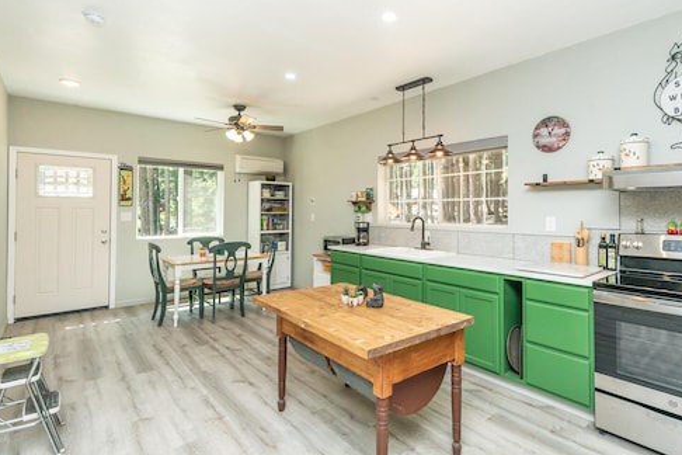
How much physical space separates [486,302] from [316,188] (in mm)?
3732

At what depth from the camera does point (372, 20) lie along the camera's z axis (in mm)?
2619

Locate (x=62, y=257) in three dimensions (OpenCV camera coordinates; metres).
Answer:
(-3.43, 0.35, 5.25)

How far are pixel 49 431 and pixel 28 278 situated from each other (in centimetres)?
347

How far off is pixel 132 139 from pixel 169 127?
510 mm

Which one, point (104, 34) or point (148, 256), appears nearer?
point (104, 34)

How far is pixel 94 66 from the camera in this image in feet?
12.2

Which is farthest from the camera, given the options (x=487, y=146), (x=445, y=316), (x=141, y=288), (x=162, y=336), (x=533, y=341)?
(x=141, y=288)

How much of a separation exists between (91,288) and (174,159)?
2.00m

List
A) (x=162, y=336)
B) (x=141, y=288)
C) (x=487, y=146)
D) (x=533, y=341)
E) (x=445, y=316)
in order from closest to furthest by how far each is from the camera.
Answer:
(x=445, y=316)
(x=533, y=341)
(x=487, y=146)
(x=162, y=336)
(x=141, y=288)

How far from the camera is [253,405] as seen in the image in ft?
9.33

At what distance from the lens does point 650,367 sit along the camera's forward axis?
208 cm

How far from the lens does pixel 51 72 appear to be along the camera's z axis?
394cm

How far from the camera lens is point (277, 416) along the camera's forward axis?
268 centimetres

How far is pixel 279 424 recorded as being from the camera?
2.58 meters

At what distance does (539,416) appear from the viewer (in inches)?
101

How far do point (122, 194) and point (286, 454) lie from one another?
451 centimetres

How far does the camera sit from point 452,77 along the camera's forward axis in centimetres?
370

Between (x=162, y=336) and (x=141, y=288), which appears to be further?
(x=141, y=288)

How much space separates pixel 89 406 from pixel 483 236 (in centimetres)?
333

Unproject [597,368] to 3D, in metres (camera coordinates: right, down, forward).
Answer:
(1.55, 0.85, 2.31)

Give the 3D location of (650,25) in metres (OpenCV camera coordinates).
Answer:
(2.12, -1.38, 2.47)
